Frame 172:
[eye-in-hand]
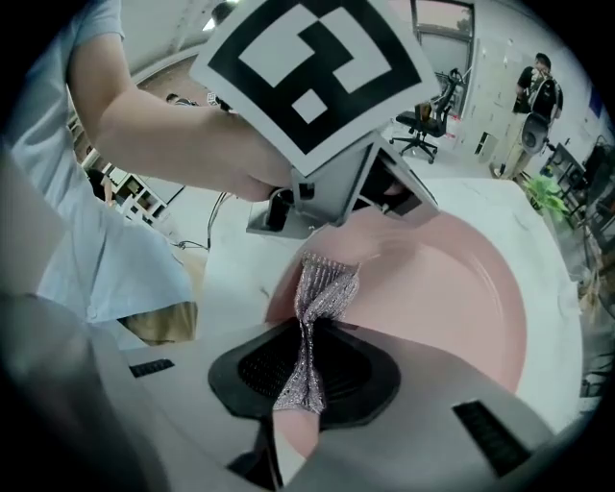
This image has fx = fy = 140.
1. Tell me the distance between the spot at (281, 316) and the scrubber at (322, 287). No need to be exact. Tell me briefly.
Around 4 cm, point to point.
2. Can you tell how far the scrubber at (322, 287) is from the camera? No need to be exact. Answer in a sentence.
It's roughly 10 cm from the lens.
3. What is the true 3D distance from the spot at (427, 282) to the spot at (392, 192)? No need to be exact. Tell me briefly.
9 cm
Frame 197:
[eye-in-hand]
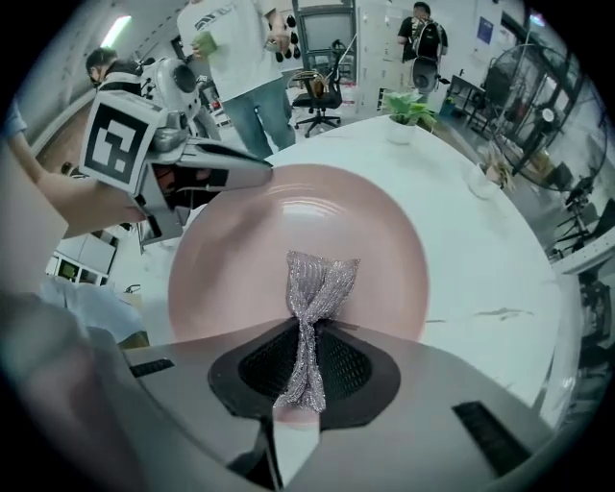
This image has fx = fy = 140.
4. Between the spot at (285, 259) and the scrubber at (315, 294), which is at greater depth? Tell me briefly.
Farther: the spot at (285, 259)
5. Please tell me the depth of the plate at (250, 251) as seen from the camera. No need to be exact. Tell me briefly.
Maybe 16 cm.
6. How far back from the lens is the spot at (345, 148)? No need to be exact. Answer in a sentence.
It's roughly 23 cm from the lens.
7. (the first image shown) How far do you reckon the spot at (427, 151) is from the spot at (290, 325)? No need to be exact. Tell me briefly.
Approximately 230 cm.
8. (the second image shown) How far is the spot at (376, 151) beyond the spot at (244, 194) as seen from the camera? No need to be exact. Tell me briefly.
Roughly 4 cm.
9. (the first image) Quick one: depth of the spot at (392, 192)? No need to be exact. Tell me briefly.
About 11 cm.
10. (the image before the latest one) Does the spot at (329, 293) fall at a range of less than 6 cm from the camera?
no
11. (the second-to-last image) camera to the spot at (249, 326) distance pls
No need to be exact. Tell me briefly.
Around 13 cm.
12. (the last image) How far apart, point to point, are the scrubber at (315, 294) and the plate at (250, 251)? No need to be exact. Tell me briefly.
Somewhere around 9 cm.
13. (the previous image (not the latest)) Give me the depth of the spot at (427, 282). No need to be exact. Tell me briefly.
Depth: 12 cm.
